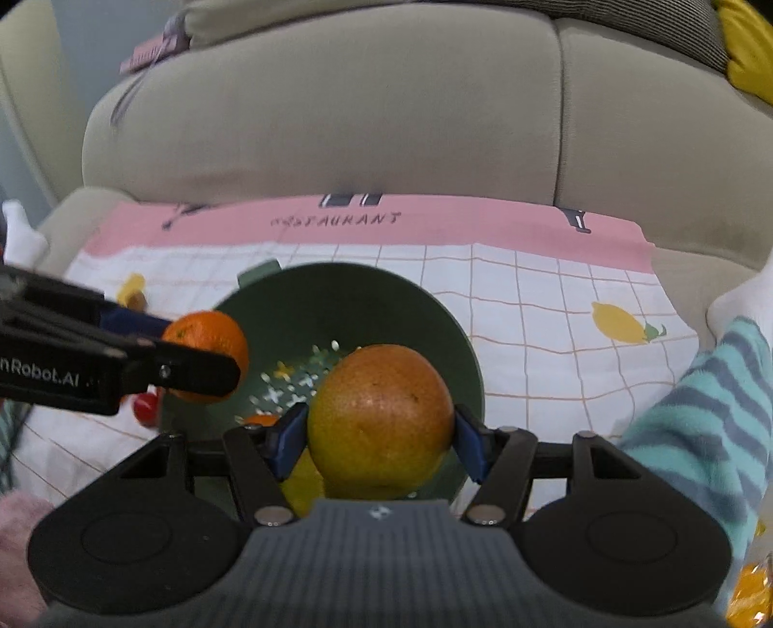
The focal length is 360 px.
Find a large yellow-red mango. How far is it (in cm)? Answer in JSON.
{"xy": [380, 415], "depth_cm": 11.3}
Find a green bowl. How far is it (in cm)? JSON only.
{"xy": [338, 299], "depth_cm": 26.3}
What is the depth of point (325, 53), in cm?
38.6
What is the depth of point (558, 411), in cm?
24.3
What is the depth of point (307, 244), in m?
0.402
